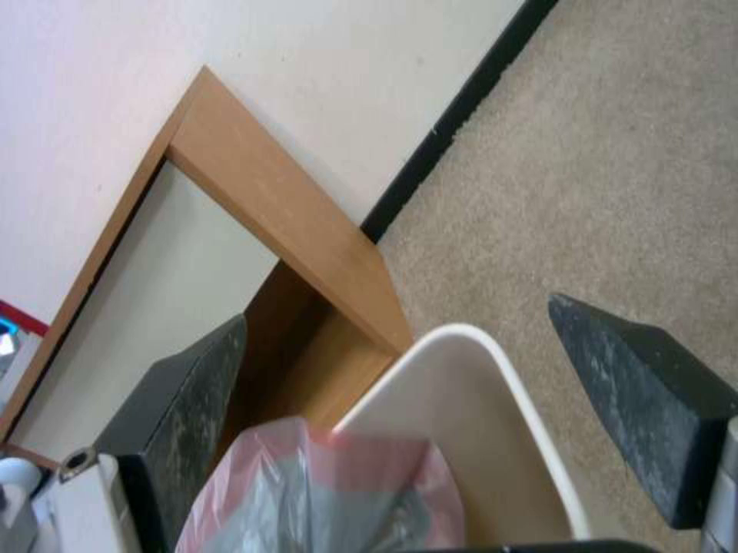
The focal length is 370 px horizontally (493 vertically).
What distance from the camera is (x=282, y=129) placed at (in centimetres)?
72.1

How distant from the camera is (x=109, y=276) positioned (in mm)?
412

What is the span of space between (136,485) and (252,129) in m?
0.622

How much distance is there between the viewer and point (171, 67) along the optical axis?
635 millimetres

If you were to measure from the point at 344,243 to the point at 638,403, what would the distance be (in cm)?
59.4

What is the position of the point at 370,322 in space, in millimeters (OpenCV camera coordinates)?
(1, 47, 537)

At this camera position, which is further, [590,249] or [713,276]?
[590,249]

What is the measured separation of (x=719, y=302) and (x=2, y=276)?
1.100 metres

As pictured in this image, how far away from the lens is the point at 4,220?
666mm

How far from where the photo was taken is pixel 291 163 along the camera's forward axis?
2.296 ft

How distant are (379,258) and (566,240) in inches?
14.80

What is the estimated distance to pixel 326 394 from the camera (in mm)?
654

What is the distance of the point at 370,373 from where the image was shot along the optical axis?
591 millimetres

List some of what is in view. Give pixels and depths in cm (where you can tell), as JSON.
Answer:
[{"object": "bag", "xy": [323, 500]}, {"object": "wall", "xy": [291, 70], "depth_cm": 68.4}, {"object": "bin", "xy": [477, 414]}]

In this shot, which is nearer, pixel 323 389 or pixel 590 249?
pixel 590 249

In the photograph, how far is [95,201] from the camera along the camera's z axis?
690 mm

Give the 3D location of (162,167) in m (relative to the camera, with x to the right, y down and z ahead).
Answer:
(-0.213, -0.086, 0.380)

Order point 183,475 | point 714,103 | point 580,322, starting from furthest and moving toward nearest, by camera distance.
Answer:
1. point 714,103
2. point 580,322
3. point 183,475
